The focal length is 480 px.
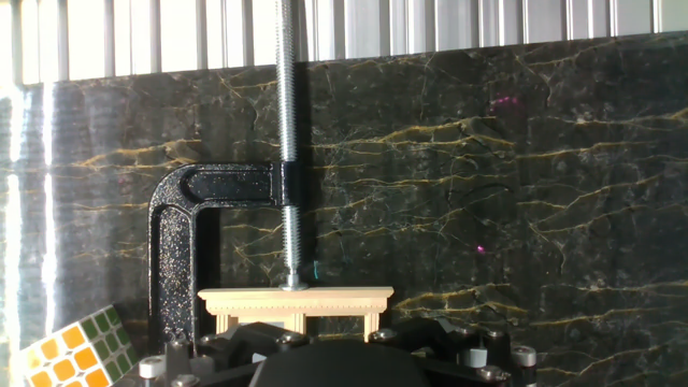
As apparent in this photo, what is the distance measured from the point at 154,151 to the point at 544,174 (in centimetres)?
32.7

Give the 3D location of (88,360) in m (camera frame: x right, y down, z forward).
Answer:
(-0.187, 0.124, 0.353)

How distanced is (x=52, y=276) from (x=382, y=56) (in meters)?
0.33

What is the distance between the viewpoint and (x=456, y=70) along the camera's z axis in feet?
1.34

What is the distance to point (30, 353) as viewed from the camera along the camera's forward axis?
1.155 feet

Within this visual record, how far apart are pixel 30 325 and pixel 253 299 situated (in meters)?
0.19

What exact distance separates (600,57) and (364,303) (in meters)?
0.28

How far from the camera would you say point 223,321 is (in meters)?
0.39

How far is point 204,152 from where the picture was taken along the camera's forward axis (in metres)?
0.41

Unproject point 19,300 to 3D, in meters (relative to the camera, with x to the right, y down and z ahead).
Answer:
(-0.273, 0.093, 0.406)

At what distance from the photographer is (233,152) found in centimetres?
40.7

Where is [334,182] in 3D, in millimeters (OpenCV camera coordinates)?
(-11, -6, 408)

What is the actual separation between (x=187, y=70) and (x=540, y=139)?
30.1cm

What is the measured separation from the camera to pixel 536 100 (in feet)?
1.34

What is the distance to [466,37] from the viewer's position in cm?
41.2

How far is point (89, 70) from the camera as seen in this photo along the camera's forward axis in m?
0.41

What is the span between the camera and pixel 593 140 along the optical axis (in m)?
0.41

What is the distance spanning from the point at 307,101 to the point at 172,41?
12.4 centimetres
